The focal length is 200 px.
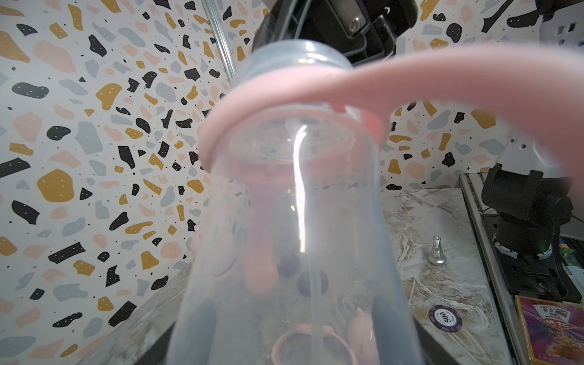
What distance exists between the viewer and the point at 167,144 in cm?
62.6

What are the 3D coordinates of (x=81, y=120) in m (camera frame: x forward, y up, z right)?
(0.467, 0.151, -0.477)

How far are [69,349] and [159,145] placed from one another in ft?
1.60

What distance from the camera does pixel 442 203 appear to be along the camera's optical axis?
558 millimetres

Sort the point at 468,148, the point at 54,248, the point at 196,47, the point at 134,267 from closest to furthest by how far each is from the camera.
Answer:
the point at 54,248
the point at 134,267
the point at 468,148
the point at 196,47

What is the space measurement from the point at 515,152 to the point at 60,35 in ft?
2.93

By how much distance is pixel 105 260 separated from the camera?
499 mm

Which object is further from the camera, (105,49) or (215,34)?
(215,34)

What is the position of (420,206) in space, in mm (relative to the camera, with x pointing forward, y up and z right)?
(570, -44, 370)

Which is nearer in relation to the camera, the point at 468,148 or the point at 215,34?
the point at 468,148

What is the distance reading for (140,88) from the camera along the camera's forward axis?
0.57 meters

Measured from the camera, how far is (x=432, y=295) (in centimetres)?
35.6

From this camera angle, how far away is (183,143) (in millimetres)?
670

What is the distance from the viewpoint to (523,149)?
0.30 metres

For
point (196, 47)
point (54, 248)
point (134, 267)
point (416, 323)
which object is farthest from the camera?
point (196, 47)

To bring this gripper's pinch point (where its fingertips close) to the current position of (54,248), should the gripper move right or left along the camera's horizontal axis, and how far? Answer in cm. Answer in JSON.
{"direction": "left", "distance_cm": 49.6}

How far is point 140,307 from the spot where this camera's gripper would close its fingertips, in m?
0.61

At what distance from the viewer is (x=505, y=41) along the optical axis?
1.651ft

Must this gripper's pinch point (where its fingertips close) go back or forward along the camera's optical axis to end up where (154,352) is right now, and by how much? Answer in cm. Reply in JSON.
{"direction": "back", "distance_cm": 4.1}

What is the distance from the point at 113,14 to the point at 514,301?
1.01 metres

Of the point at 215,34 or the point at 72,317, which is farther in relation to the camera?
the point at 215,34

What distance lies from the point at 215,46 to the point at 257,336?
944 millimetres

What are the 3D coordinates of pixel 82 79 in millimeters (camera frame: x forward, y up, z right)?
(471, 240, -478)

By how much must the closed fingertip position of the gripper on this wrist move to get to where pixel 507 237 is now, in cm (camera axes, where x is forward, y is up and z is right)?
(25.4, -2.6, 37.7)

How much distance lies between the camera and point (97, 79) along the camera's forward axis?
49.2 cm

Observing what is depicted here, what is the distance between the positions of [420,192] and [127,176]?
0.84 metres

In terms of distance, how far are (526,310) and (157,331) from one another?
65.6 centimetres
